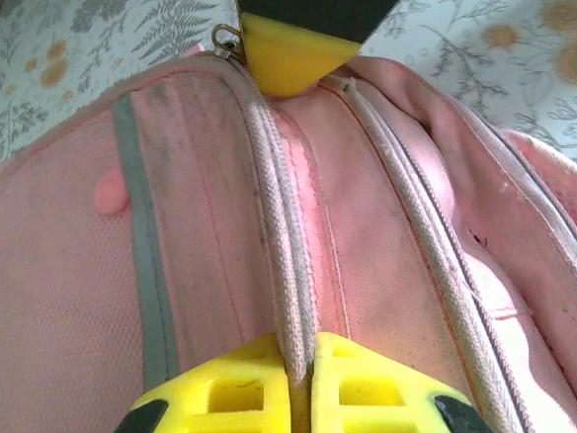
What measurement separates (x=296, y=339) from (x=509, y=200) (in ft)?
0.305

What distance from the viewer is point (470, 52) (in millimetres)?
251

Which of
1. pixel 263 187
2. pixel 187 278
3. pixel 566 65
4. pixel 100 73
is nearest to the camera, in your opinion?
pixel 263 187

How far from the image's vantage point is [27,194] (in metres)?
0.157

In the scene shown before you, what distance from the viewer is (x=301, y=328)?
0.254ft

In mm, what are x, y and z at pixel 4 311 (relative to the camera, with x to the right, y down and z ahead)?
(-107, 36, 146)

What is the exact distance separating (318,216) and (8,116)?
0.467 m

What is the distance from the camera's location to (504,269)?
126 mm

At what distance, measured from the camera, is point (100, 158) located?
14.0cm

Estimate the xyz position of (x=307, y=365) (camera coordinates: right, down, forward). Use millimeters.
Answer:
(4, 29, 76)

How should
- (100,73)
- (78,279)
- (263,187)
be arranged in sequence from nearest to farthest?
(263,187) < (78,279) < (100,73)

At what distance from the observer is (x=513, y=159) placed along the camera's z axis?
132 mm

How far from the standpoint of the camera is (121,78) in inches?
15.06

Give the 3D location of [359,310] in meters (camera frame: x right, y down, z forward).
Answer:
(0.019, 0.025, 0.103)

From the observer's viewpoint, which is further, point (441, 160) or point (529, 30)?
point (529, 30)

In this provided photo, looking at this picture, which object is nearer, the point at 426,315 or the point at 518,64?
the point at 426,315

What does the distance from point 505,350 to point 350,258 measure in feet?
0.153

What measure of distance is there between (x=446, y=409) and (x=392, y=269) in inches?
1.87

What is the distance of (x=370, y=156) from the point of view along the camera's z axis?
0.117 metres

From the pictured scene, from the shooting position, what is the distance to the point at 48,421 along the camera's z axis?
12.2 cm

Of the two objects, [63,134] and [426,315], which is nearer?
[426,315]

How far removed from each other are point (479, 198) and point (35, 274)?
0.540 feet

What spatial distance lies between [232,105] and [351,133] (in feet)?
0.125
